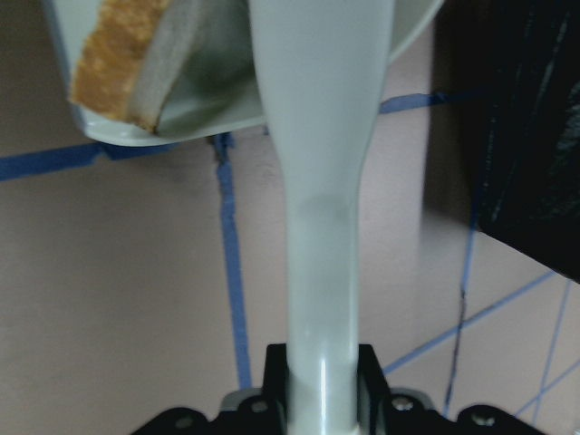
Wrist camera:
<question>Estimate the camera's range to the white brush handle at (316, 208). Use a full sentence.</question>
<answer>By my estimate, the white brush handle at (316, 208) is 13.5 cm from the camera.</answer>
<question>I need to know if the spot at pixel (242, 106) is closer than 15 cm to the camera. Write 1 for yes and 0 for no.</question>
<answer>0</answer>
<question>In this picture, how far from the camera is the spot at pixel (120, 296)? Use a full sentence.</question>
<answer>In camera coordinates, the spot at pixel (120, 296) has a depth of 22.5 cm.</answer>
<question>Straight-line distance, the spot at pixel (159, 400) to the white brush handle at (316, 208)? Reply in plain English.</question>
<answer>Straight-line distance, the spot at pixel (159, 400) to the white brush handle at (316, 208): 19.1 cm.</answer>
<question>Camera distance of the spot at pixel (107, 390)? Use a full sentence.</question>
<answer>The distance between the camera and the spot at pixel (107, 390) comes out to 23.7 cm.</answer>
<question>Estimate the true distance between the spot at pixel (120, 296) and the spot at pixel (211, 365). Use a full sentence.</question>
<answer>The straight-line distance between the spot at pixel (120, 296) and the spot at pixel (211, 365) is 8.1 cm.</answer>
<question>Tell me how far into the scene the spot at pixel (159, 400) sits, measured from the camera. Use a full sentence.</question>
<answer>From the viewpoint of this photo, the spot at pixel (159, 400) is 25.9 cm away.</answer>
<question>Would the spot at pixel (215, 237) be farther from the viewpoint than the spot at pixel (351, 327)? Write 1 for yes and 0 for no.</question>
<answer>1</answer>
